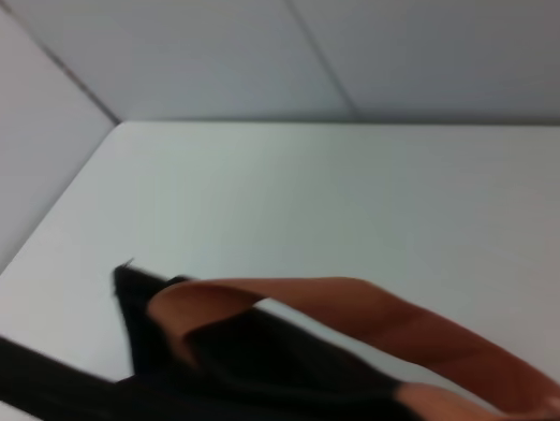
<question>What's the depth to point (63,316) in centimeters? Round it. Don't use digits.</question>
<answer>Sixty-six centimetres</answer>
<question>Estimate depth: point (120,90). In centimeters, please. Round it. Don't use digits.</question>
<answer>Eighty centimetres</answer>
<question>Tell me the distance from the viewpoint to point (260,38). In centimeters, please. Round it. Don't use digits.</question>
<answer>Fifty-eight centimetres</answer>
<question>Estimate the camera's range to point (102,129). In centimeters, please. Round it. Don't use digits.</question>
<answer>Ninety centimetres</answer>
